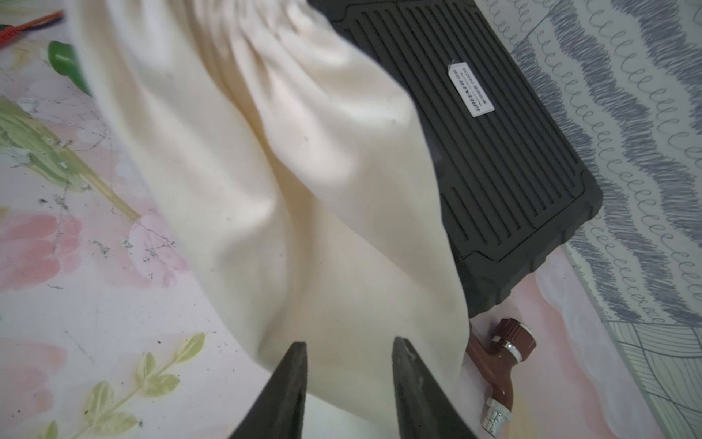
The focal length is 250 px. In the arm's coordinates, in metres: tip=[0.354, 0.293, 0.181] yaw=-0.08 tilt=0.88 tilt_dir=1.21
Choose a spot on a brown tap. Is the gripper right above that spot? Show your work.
Brown tap: pixel (513, 343)
Where the gripper would land: (295, 331)
Offset right in the picture ≈ 0.232 m
Offset up in the picture ≈ -0.012 m
Picture right, in the arm's axes = (cos(yaw), sin(yaw)) = (cos(-0.08), sin(-0.08)) = (0.997, -0.080)
Picture up, in the arm's axes = (-sin(yaw), cos(yaw)) = (0.080, 0.997)
Move = offset right * picture right + offset up * picture up = 0.232 * (0.997, -0.080) + (-0.012) * (0.080, 0.997) = (0.230, -0.031) m
Goal = tip + move = (0.354, 0.293) + (0.230, -0.031) = (0.584, 0.262) m
Length of the move = sqrt(0.230^2 + (-0.031)^2) = 0.232 m
Lined up (within 0.02 m)? 0.232 >= 0.02, so no
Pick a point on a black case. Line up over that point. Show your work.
Black case: pixel (520, 191)
Where the gripper would land: (295, 331)
Offset right in the picture ≈ 0.226 m
Offset up in the picture ≈ 0.136 m
Picture right, in the arm's axes = (cos(yaw), sin(yaw)) = (cos(-0.08), sin(-0.08)) = (0.997, -0.080)
Picture up, in the arm's axes = (-sin(yaw), cos(yaw)) = (0.080, 0.997)
Move = offset right * picture right + offset up * picture up = 0.226 * (0.997, -0.080) + 0.136 * (0.080, 0.997) = (0.236, 0.118) m
Goal = tip + move = (0.354, 0.293) + (0.236, 0.118) = (0.590, 0.411) m
Length of the move = sqrt(0.236^2 + 0.118^2) = 0.264 m
Already lined up (within 0.02 m)? 0.264 >= 0.02, so no
